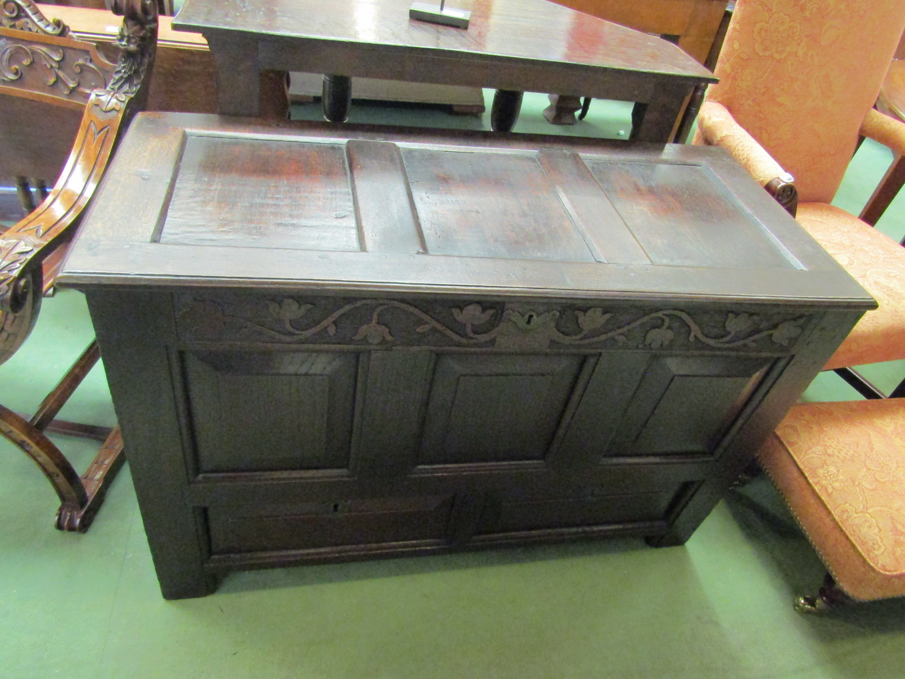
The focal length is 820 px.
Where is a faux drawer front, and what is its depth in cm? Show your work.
Location: (329, 524)
Opposite edges: (211, 531), (448, 515)
Apparent size = sqrt((448 - 211)^2 + (531 - 515)^2) = 238 px
Real size ≈ 43.8 cm
Depth = focal length * real size / apparent size = 820 * 43.8 / 238 = 150.9 cm
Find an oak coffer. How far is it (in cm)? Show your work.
Location: (439, 335)
Opposite edges: (103, 341), (870, 303)
Apparent size = sqrt((870 - 103)^2 + (341 - 303)^2) = 768 px
Real size ≈ 123.2 cm
Depth = focal length * real size / apparent size = 820 * 123.2 / 768 = 131.5 cm
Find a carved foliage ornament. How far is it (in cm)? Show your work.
Location: (482, 329)
Opposite edges: (179, 316), (799, 334)
Apparent size = sqrt((799 - 179)^2 + (334 - 316)^2) = 620 px
Real size ≈ 92.4 cm
Depth = focal length * real size / apparent size = 820 * 92.4 / 620 = 122.2 cm
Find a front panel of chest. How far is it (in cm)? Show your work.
Location: (465, 383)
Opposite edges: (180, 388), (777, 374)
Apparent size = sqrt((777 - 180)^2 + (388 - 374)^2) = 597 px
Real size ≈ 94.7 cm
Depth = focal length * real size / apparent size = 820 * 94.7 / 597 = 130.1 cm
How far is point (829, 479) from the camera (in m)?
1.550
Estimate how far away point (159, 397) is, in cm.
120.7
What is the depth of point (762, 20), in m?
1.915
